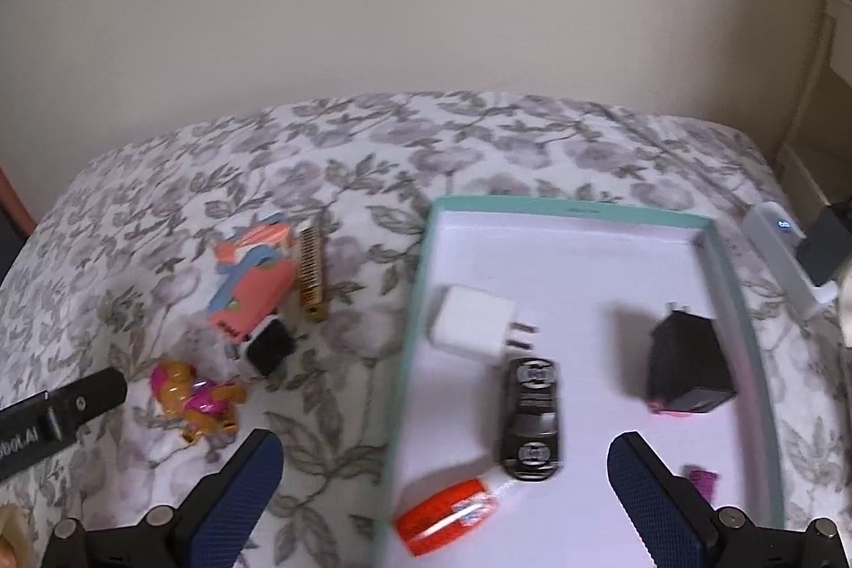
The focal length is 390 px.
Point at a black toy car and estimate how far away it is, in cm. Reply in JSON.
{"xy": [531, 420], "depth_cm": 18.7}
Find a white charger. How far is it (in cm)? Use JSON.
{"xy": [474, 324], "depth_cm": 22.9}
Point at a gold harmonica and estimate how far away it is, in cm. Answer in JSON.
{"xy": [311, 273], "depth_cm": 27.5}
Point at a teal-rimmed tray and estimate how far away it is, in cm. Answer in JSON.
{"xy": [563, 203], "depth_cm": 28.0}
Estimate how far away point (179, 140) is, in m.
0.500
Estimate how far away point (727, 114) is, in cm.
38.8
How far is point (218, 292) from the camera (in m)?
0.241
